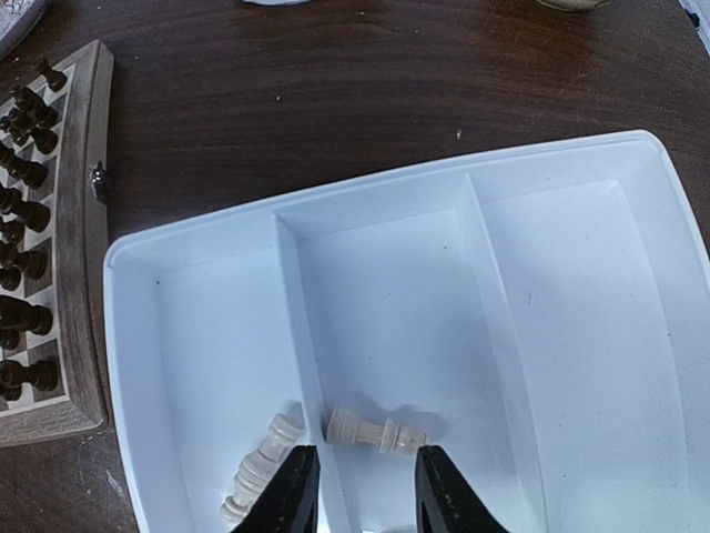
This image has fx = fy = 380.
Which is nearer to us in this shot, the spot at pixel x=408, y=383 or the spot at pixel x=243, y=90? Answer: The spot at pixel x=408, y=383.
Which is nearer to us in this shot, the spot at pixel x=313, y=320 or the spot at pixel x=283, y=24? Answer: The spot at pixel x=313, y=320.
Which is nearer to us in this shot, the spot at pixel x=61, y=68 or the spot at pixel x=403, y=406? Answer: The spot at pixel x=403, y=406.
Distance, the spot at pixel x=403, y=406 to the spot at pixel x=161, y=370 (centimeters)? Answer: 11.8 cm.
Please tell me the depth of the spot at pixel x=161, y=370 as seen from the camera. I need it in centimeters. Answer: 16.4 cm.
